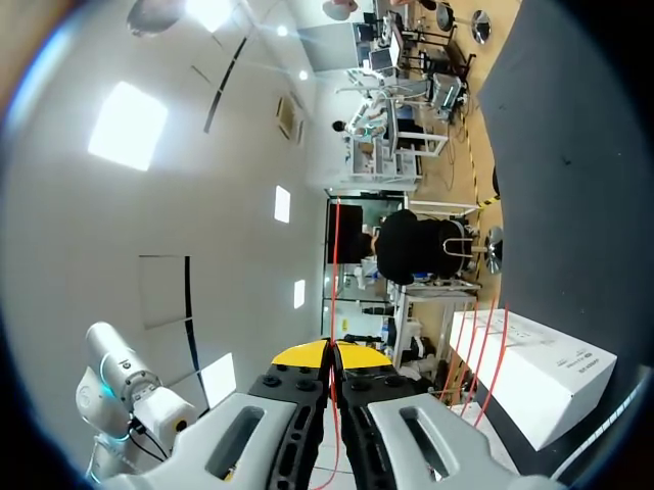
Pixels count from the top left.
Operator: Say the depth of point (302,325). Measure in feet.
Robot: 16.9 ft
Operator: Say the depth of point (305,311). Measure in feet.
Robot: 17.4 ft
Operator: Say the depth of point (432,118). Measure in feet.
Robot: 9.0 ft
